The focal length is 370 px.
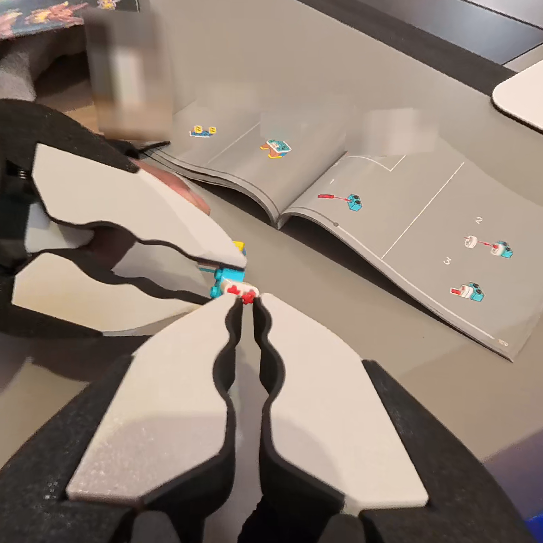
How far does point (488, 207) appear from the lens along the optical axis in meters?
0.287

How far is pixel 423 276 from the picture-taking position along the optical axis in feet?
0.820

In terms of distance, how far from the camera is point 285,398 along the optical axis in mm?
81

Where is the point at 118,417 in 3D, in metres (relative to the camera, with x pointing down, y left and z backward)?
(0.031, 0.032, -0.073)

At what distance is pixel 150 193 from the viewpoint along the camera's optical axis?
0.149 metres

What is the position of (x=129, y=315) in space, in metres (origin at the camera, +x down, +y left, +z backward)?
(0.020, 0.060, -0.151)

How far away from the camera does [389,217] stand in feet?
0.877

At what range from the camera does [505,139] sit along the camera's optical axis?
1.129 feet

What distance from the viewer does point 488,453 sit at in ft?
0.625

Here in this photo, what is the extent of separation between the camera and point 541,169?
31.8 cm

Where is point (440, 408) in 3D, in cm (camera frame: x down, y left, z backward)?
(8.0, -9.4, -20.6)

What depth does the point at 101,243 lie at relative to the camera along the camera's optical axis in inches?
7.72
